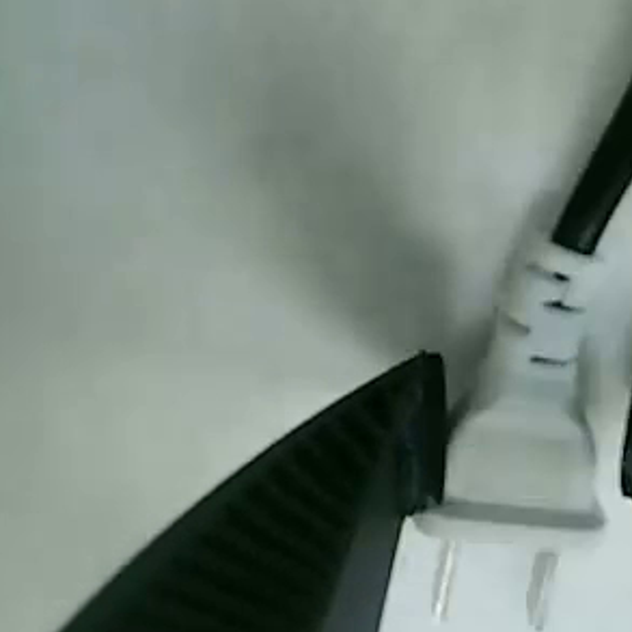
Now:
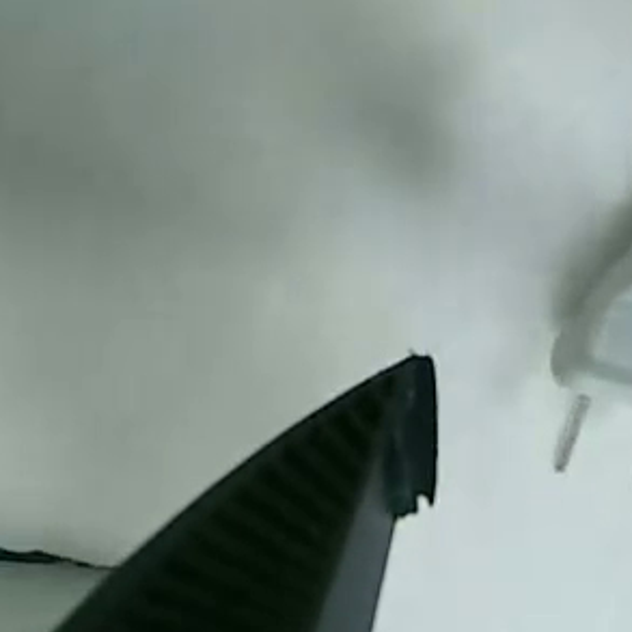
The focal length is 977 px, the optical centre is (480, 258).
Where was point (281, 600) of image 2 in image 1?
on the gripper
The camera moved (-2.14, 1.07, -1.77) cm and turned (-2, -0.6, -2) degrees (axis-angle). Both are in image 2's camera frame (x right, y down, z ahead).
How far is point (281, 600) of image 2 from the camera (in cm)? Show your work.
In image 1: it moves with the camera, so can't triangulate
Estimated depth ≈ 8.9 cm
